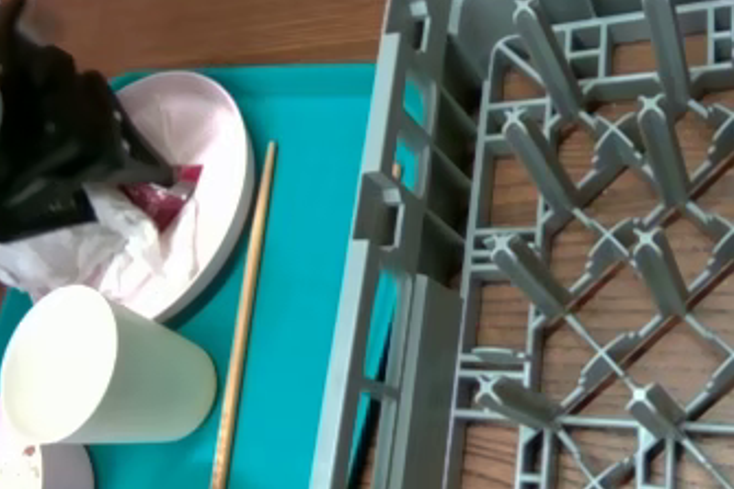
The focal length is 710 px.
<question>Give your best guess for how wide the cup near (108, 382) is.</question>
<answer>6.8 cm</answer>
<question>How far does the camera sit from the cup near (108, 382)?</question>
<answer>32.4 cm</answer>
